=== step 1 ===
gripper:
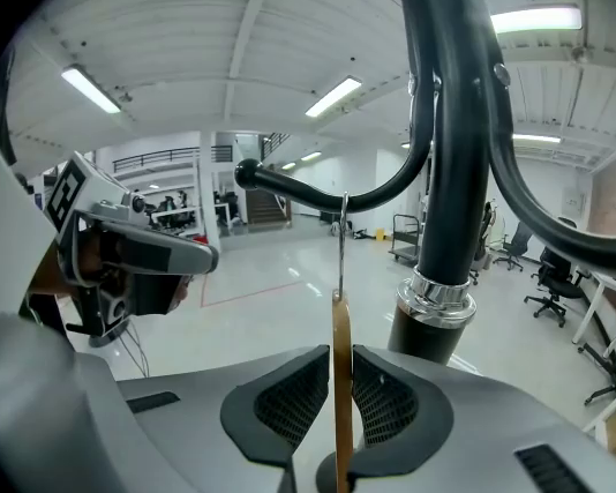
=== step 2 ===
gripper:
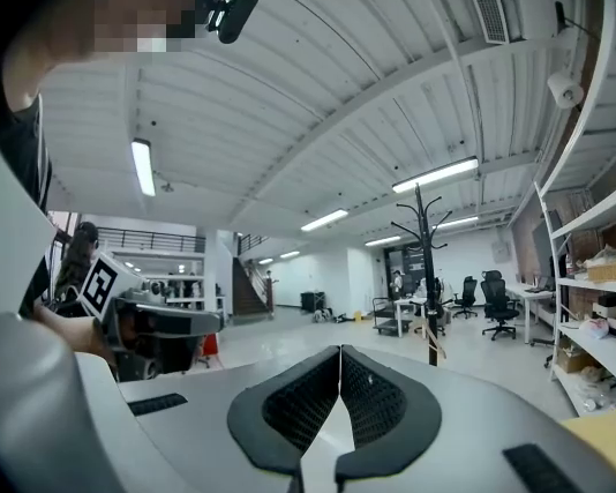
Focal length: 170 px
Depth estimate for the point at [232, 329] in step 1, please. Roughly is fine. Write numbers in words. one hundred forty-three centimetres
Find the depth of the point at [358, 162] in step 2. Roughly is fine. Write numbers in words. two hundred thirty-six centimetres
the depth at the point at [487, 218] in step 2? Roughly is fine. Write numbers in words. three hundred twenty-three centimetres
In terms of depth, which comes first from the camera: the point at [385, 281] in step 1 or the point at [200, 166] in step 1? the point at [385, 281] in step 1
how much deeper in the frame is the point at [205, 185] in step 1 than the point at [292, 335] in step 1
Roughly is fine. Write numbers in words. one hundred ninety-seven centimetres
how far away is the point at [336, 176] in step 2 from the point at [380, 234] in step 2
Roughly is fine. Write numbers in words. three hundred thirty-four centimetres
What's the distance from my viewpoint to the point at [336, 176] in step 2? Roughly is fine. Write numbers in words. two hundred seventy-three centimetres
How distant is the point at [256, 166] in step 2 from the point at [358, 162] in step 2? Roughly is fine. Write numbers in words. one hundred forty-nine centimetres
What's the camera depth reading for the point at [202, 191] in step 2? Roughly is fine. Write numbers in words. three hundred four centimetres
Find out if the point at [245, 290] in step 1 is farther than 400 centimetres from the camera no
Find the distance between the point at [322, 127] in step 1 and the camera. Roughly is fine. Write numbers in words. three hundred sixty-one centimetres
